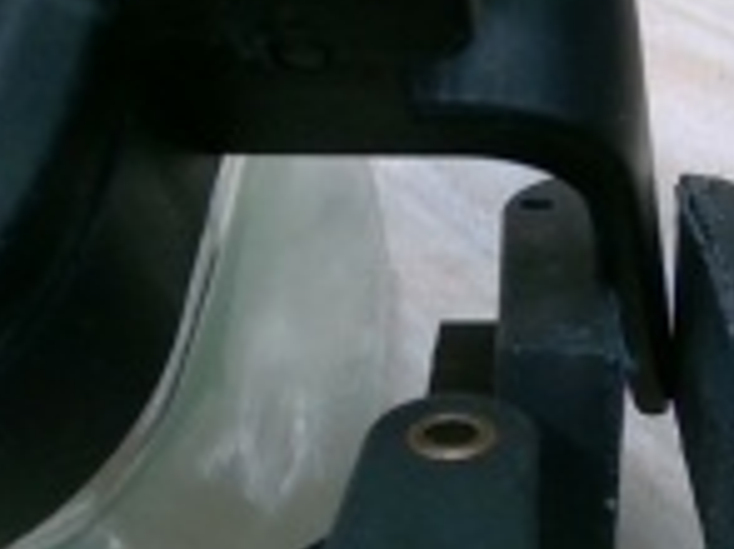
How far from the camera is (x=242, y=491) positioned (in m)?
0.112

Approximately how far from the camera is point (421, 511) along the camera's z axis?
2.53 inches

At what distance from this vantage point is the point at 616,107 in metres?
0.070

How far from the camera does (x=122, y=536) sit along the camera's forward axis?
0.363 feet

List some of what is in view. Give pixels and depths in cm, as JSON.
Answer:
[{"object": "black clasp", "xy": [546, 72], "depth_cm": 6.8}]

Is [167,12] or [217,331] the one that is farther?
[217,331]

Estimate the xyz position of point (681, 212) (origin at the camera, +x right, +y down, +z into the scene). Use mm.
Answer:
(28, -6, 95)

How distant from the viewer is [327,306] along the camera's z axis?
0.126m

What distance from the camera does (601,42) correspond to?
0.233ft

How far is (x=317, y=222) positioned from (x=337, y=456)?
38 millimetres

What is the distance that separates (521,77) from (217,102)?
0.061 feet

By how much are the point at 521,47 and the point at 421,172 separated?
0.267 feet

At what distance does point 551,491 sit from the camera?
0.076 metres

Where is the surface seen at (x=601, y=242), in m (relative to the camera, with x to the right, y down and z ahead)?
(0.018, -0.002, 0.080)

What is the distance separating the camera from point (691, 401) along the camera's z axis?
0.088m
